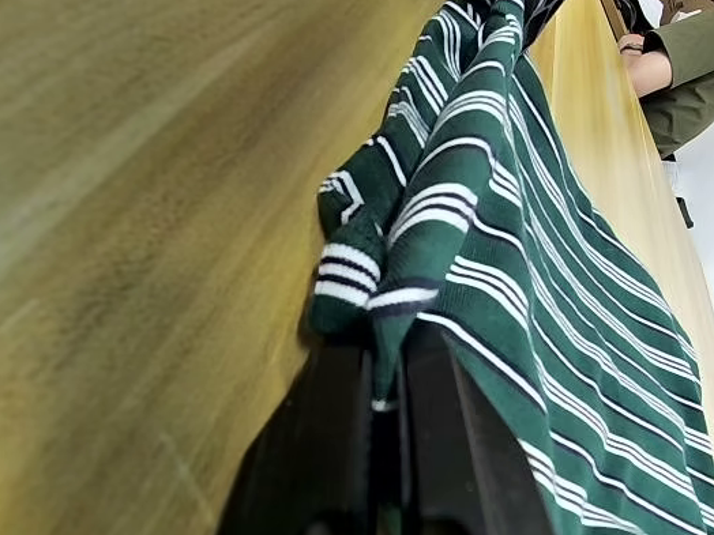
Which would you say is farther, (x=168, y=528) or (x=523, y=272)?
(x=523, y=272)

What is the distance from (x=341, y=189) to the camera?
11.0cm

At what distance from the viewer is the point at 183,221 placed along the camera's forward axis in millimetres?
84

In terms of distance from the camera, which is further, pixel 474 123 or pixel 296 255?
pixel 474 123

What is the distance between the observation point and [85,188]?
73 mm

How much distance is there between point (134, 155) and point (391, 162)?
0.219 ft

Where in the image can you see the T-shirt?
(525, 278)

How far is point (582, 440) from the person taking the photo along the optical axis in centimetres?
15.1

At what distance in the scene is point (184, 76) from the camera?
9.5cm

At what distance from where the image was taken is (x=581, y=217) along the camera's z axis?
24.7 centimetres

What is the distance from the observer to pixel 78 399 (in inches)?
2.50

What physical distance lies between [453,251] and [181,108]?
6.7cm

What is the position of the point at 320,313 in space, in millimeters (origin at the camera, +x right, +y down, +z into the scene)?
(-8, 10, 92)

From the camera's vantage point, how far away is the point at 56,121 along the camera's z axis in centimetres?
7.4

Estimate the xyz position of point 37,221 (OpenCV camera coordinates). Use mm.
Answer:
(-49, -7, 67)

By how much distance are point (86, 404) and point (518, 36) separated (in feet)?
0.70

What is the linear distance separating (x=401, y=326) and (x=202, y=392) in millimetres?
40

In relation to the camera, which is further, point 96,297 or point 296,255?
point 296,255
